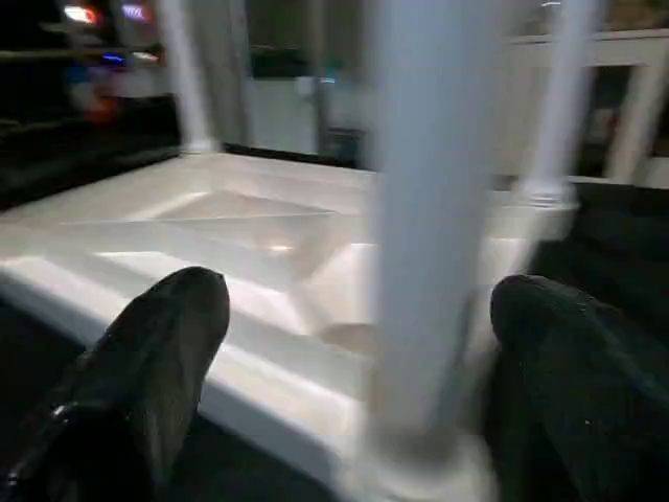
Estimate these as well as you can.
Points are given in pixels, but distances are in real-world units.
What is the distance between the point at (82, 319) and the point at (333, 329), measured point to point?
Answer: About 7.0 inches
The point at (82, 319) — depth?
Answer: About 11.4 inches
Say the depth of the point at (333, 329).
Answer: About 10.9 inches
